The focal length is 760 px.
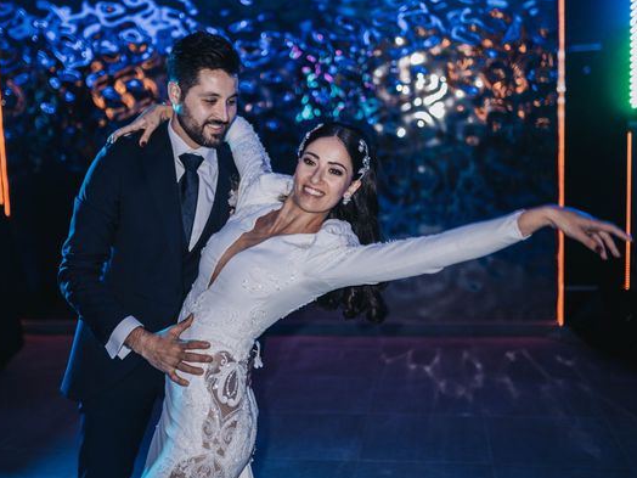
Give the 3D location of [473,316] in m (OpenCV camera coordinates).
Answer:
(1.11, 0.56, 5.46)

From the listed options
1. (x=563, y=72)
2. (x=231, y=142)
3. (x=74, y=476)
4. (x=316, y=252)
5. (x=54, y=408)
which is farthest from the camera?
(x=563, y=72)

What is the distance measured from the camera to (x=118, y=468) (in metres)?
2.02

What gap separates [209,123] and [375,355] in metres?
3.15

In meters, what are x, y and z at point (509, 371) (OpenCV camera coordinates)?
(1.14, 0.79, 4.56)

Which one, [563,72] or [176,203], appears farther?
[563,72]

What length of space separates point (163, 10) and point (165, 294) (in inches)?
154

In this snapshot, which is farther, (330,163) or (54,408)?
(54,408)

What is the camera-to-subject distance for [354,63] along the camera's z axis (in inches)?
209

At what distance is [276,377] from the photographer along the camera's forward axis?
454cm

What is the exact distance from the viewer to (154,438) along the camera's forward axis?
196 cm

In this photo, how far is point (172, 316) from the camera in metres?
2.02

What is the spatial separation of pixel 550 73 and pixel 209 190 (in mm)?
3679

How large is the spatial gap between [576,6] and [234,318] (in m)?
4.12

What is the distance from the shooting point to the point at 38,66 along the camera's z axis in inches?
219

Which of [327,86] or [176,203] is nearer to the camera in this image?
[176,203]

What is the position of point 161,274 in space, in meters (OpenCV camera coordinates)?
(-0.42, 0.09, 2.00)

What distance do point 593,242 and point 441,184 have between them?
13.1ft

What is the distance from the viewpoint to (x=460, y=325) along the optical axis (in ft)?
17.7

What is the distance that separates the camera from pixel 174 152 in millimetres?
2100

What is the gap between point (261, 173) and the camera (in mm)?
2245

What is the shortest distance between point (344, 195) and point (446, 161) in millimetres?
3421

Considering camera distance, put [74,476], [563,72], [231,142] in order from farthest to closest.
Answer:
[563,72] > [74,476] > [231,142]
